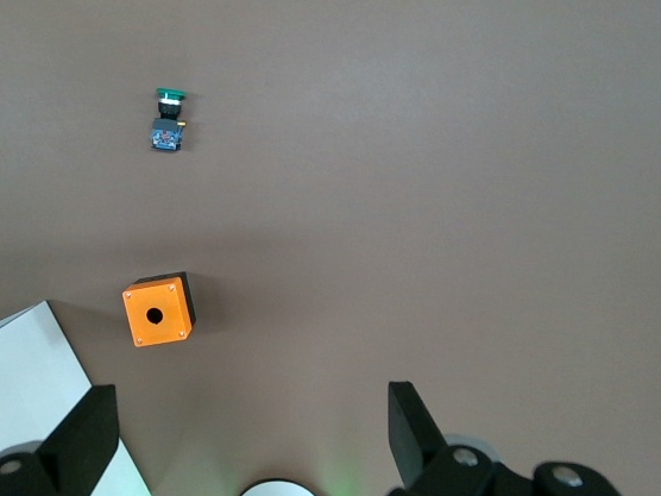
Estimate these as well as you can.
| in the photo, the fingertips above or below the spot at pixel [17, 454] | above |
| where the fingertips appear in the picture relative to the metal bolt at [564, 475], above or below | above |
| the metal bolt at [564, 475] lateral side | right |
